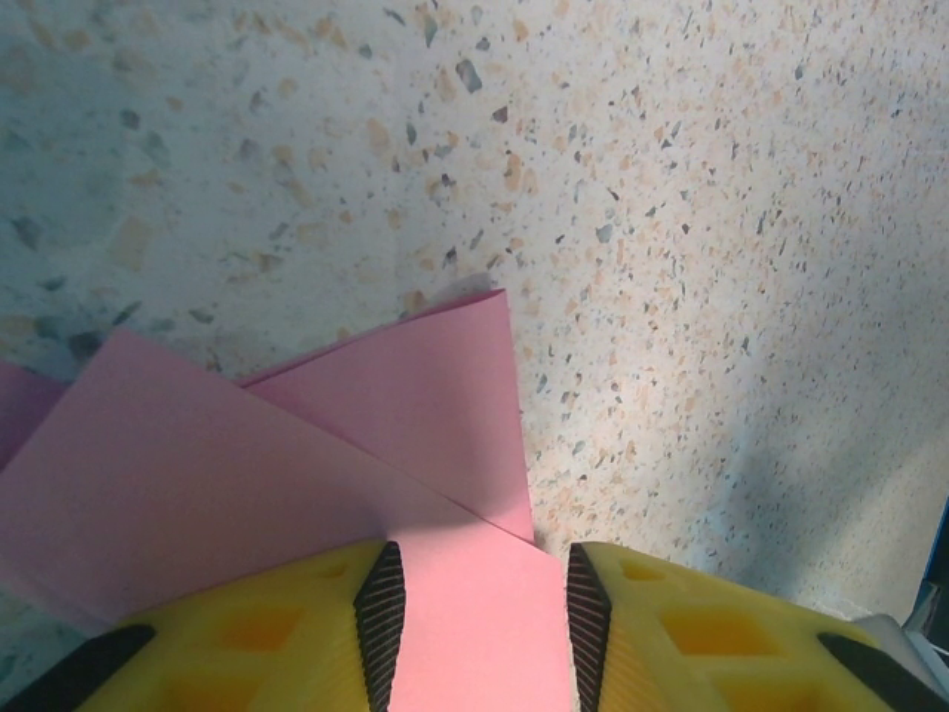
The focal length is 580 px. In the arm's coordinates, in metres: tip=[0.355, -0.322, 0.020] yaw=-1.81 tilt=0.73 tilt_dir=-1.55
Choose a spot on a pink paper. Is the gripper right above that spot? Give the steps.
Pink paper: pixel (163, 485)
Spot straight below the gripper: (444, 538)
Error right in the picture: about -0.041 m
Error up in the picture: about 0.025 m
Picture right, in the arm's axes = (cos(yaw), sin(yaw)) = (cos(-1.81), sin(-1.81)) = (-0.237, -0.972)
Picture up, in the arm's axes = (-sin(yaw), cos(yaw)) = (0.972, -0.237)
Move = error right * picture right + error up * picture up = -0.041 * (-0.237, -0.972) + 0.025 * (0.972, -0.237) = (0.034, 0.034) m
Goal = tip + move = (0.355, -0.322) + (0.034, 0.034) = (0.389, -0.288) m
Distance to move = sqrt(0.034^2 + 0.034^2) = 0.048 m
Lined up (within 0.02 m)? 0.048 >= 0.02, so no
